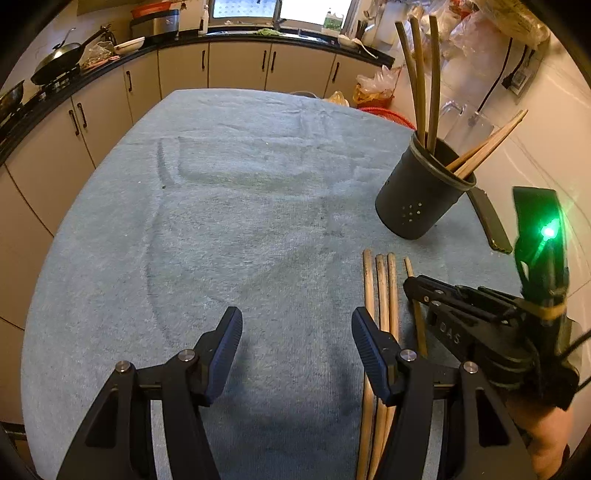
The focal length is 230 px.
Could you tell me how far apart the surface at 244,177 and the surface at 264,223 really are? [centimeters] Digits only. 6.8
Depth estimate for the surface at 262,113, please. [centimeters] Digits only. 31.9
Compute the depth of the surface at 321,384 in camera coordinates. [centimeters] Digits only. 14.0
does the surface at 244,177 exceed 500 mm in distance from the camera no
